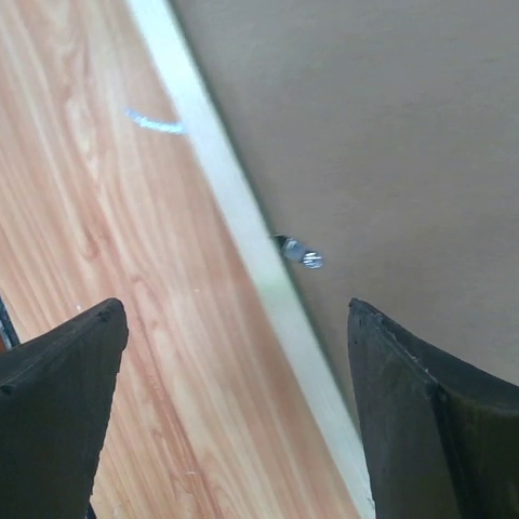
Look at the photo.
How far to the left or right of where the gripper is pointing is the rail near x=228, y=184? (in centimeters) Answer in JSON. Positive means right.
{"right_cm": -0.3}

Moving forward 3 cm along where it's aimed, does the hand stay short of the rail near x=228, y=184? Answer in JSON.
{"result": true}

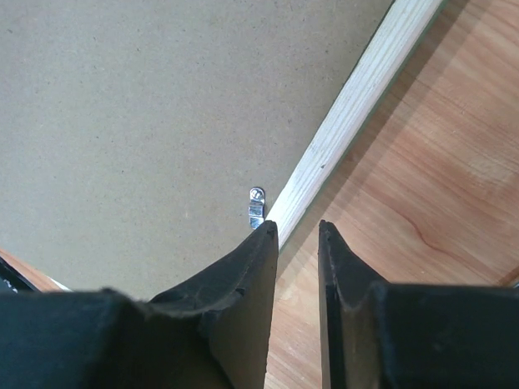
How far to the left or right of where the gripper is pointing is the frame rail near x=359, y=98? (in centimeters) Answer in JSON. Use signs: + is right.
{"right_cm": 2.9}

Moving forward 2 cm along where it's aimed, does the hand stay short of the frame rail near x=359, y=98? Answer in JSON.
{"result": true}

